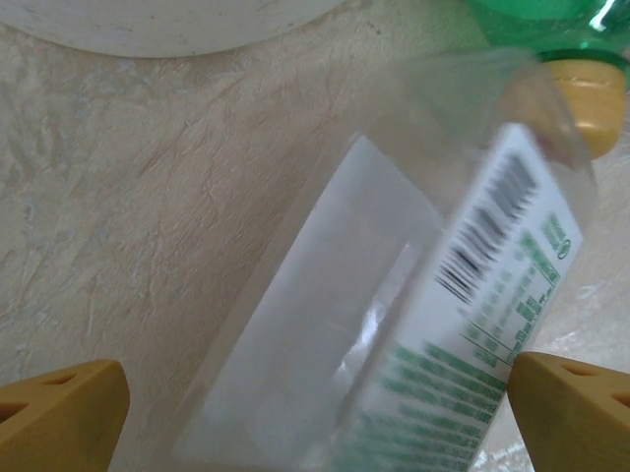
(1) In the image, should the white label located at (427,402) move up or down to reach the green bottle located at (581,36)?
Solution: Up.
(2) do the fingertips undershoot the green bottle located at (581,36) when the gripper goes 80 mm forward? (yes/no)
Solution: No.
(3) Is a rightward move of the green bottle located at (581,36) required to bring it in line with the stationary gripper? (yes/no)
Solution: No.
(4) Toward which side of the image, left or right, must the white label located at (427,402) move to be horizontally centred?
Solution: Left.
